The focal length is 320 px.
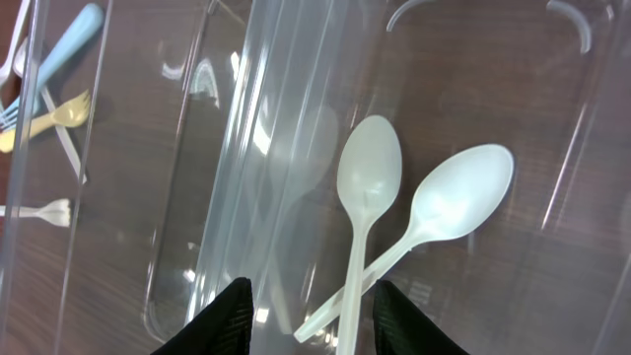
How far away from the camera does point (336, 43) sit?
0.648 feet

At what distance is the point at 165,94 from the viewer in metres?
0.251

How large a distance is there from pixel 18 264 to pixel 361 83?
0.387 metres

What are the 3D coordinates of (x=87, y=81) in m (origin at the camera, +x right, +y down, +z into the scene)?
(-0.201, -0.085, 0.282)

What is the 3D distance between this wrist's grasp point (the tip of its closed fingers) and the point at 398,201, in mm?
109

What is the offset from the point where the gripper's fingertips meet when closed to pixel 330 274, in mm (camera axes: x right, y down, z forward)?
(12, 28, 110)

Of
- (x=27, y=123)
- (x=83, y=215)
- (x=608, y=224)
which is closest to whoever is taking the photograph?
(x=608, y=224)

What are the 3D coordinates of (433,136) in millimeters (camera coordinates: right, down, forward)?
(68, -23, 181)

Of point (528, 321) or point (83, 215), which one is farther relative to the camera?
point (83, 215)

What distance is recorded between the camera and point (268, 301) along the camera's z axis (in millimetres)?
221

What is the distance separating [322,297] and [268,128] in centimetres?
11.7

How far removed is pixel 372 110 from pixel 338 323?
0.444 feet

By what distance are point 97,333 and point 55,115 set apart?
8.08 inches

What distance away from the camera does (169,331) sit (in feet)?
0.838

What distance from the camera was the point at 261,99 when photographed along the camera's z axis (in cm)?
21.8

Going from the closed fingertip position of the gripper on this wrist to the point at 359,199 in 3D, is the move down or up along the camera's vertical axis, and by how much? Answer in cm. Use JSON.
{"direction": "up", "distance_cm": 2.1}

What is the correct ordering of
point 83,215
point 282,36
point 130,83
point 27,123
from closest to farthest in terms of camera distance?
point 282,36, point 130,83, point 83,215, point 27,123

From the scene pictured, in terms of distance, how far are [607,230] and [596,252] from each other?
0.48 inches

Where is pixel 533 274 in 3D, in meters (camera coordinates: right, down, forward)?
(0.116, 0.051, 0.166)

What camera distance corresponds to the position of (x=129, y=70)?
0.264 m

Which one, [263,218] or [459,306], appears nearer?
[459,306]

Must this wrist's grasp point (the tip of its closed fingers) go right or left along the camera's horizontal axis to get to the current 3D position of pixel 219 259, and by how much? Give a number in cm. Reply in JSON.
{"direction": "left", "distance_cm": 6.8}

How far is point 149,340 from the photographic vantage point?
263mm

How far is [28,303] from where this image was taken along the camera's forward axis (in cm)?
32.2

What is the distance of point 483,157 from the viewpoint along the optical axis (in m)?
0.171

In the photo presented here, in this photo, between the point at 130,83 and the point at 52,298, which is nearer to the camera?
the point at 130,83

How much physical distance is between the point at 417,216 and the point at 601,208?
87 mm
